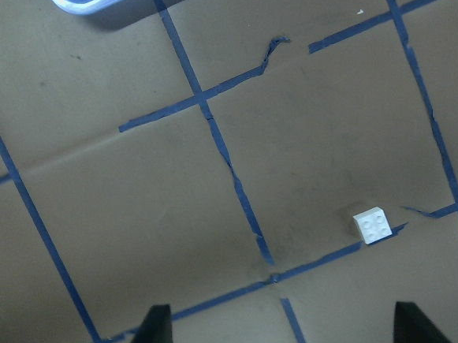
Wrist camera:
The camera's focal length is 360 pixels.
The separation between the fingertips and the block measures 28.4 centimeters.
